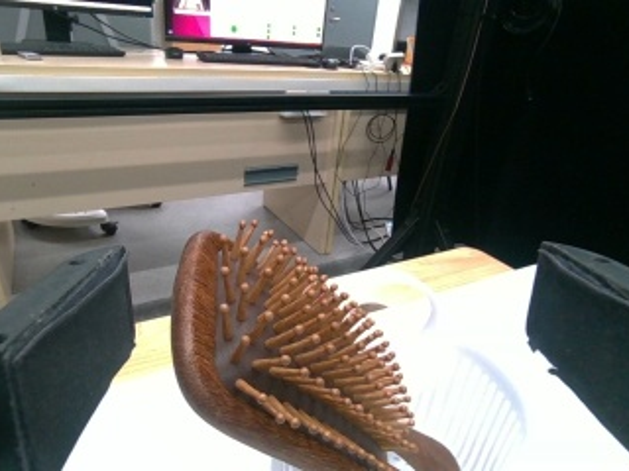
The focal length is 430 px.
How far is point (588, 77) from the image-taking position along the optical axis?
3.917 feet

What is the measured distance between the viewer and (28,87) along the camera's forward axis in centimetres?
98.6

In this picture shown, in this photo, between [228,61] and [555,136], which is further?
[228,61]

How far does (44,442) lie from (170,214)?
202.2 centimetres

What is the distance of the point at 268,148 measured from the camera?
145.8 centimetres

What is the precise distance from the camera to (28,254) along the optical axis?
1.518 m

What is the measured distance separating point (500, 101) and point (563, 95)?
0.167 metres

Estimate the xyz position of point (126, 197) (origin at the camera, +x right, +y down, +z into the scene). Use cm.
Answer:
(-59.0, -12.0, 130.0)

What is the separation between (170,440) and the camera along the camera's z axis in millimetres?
285

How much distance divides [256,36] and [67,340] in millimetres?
1692

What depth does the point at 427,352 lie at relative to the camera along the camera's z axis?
27.4cm

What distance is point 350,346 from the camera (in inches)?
6.17

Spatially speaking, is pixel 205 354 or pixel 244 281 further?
pixel 244 281

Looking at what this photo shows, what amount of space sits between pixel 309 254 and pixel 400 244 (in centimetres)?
40.7

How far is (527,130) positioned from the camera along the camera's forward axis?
4.528ft

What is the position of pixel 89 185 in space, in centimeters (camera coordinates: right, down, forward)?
(-67.1, -14.9, 122.4)

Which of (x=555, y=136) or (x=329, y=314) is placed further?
(x=555, y=136)

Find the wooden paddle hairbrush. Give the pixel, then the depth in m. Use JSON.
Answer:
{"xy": [291, 362], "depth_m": 0.137}
